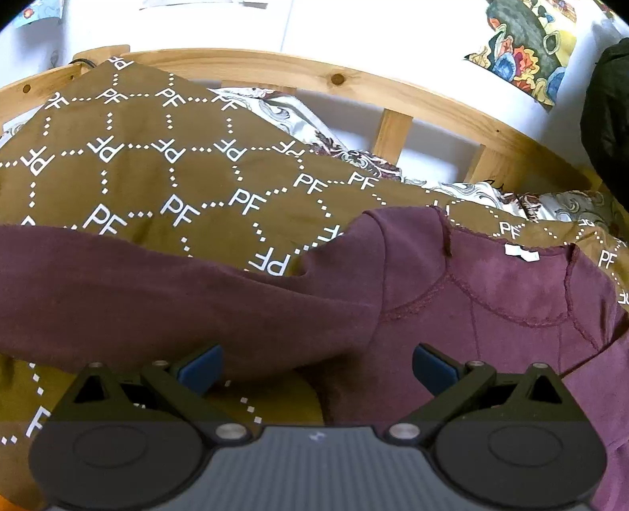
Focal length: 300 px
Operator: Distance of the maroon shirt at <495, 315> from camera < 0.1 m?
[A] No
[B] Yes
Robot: A
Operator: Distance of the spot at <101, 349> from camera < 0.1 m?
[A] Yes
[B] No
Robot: B
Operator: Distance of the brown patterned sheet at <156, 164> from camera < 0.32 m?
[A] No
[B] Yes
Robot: B
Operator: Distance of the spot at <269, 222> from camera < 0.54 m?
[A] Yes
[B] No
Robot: A
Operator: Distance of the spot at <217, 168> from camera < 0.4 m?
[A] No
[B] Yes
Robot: B
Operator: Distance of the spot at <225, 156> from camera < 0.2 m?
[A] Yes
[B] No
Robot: B
